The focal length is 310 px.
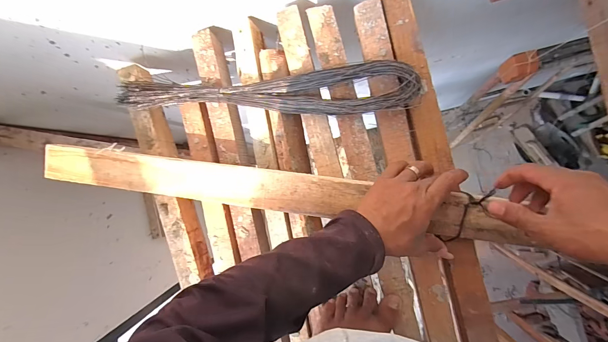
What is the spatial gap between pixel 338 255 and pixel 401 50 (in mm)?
314

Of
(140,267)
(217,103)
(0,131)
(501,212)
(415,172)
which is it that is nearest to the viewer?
(501,212)

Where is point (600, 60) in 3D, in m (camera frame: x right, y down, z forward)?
(0.487, -0.181, 0.513)

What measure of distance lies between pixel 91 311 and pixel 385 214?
994 millimetres

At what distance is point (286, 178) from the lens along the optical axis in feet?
1.442

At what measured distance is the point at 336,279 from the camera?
1.060 ft

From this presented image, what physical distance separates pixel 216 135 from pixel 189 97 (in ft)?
0.239

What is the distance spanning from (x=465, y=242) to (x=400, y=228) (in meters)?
0.141

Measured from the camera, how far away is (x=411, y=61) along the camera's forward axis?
448mm

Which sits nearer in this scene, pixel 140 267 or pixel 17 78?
pixel 17 78

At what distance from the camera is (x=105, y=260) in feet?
3.114

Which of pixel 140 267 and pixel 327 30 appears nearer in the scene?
pixel 327 30

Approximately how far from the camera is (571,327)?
2033mm

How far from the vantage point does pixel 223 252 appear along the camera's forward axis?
1.616 feet

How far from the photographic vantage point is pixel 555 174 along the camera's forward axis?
0.308 meters

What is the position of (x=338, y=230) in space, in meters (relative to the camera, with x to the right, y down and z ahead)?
(0.040, 0.069, 0.358)

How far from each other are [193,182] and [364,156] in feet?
0.872

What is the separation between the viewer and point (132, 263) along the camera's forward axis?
3.449ft

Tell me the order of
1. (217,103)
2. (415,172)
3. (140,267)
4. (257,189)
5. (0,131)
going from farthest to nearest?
1. (140,267)
2. (0,131)
3. (217,103)
4. (257,189)
5. (415,172)

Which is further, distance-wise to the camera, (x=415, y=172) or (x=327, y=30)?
(x=327, y=30)

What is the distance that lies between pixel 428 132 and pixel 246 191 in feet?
0.912

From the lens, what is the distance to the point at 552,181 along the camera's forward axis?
30.8 centimetres

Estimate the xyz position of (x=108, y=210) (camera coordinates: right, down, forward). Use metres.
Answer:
(-0.631, 0.127, 0.966)
